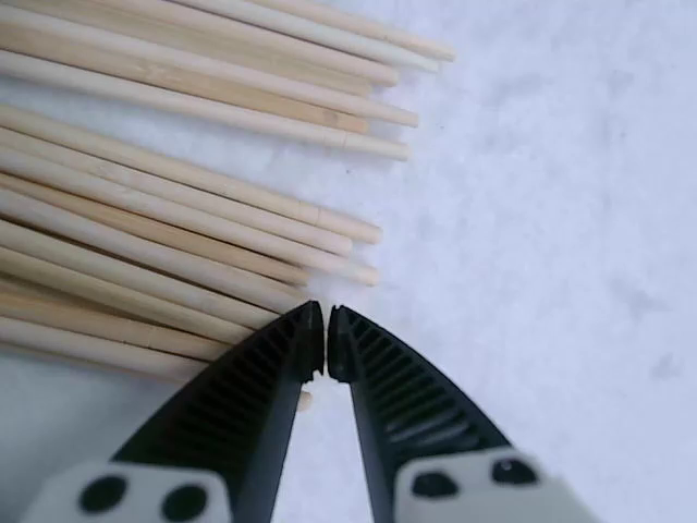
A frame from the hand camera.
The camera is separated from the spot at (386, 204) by 17.1cm.
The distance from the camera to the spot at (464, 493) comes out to 7.6cm.
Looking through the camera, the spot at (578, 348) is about 18.6cm away.
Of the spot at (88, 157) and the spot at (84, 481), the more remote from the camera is the spot at (88, 157).
